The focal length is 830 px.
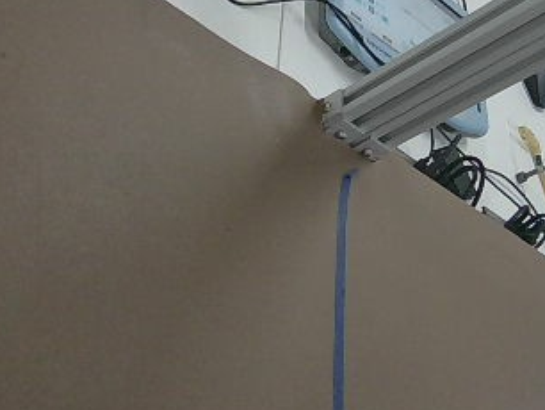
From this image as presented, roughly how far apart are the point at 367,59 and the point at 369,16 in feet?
0.239

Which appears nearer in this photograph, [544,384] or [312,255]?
[312,255]

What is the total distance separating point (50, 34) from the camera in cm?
51.6

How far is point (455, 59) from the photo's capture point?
587 millimetres

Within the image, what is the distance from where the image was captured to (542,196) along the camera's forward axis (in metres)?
1.171

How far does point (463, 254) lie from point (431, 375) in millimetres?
142

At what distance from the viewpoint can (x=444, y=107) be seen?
63.7cm

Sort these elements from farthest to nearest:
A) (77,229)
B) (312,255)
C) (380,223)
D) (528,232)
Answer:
(528,232)
(380,223)
(312,255)
(77,229)

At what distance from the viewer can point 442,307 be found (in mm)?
700

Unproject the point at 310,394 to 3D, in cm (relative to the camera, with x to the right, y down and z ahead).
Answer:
(2.6, 12.4, 55.6)

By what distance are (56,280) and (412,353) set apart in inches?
11.78

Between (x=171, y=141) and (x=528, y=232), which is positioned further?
(x=528, y=232)

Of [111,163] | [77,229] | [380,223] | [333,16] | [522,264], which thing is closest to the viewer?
[77,229]

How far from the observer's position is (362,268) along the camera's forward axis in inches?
25.35

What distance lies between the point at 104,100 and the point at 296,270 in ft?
0.574

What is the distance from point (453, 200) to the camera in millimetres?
778

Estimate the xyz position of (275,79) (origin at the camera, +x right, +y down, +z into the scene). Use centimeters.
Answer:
(0.2, -9.8, 65.0)

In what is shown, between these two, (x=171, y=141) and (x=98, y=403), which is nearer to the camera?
(x=98, y=403)

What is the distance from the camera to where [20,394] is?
0.425m

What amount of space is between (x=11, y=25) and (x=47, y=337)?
0.601 ft

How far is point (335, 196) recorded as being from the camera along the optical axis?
25.64 inches

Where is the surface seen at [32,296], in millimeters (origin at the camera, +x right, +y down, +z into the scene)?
(-120, 46, 448)

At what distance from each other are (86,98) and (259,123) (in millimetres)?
145
